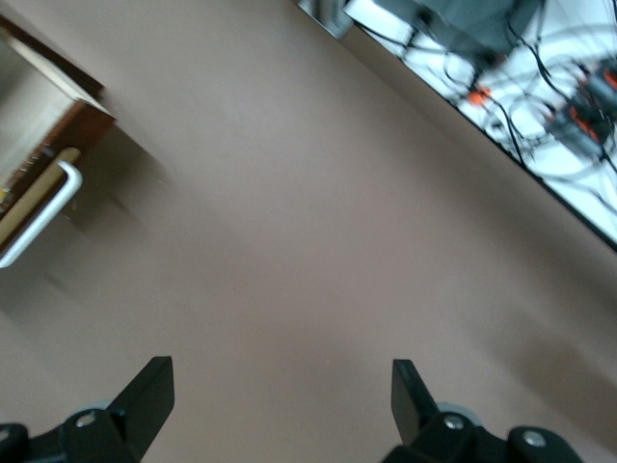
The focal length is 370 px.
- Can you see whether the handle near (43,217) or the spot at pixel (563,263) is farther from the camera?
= spot at pixel (563,263)
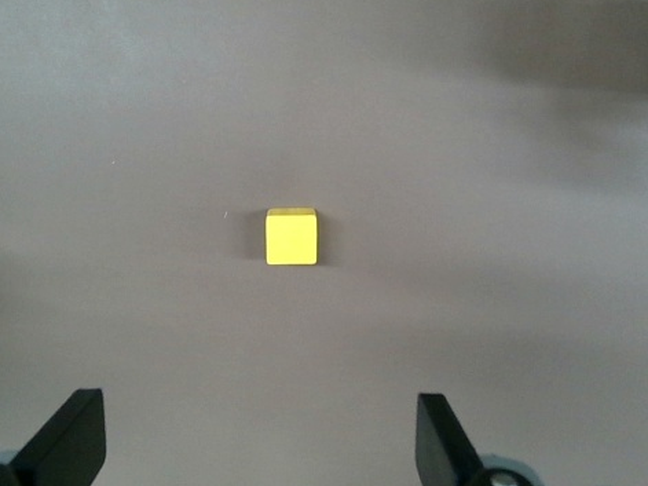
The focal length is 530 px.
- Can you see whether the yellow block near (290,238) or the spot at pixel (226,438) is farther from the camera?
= spot at pixel (226,438)
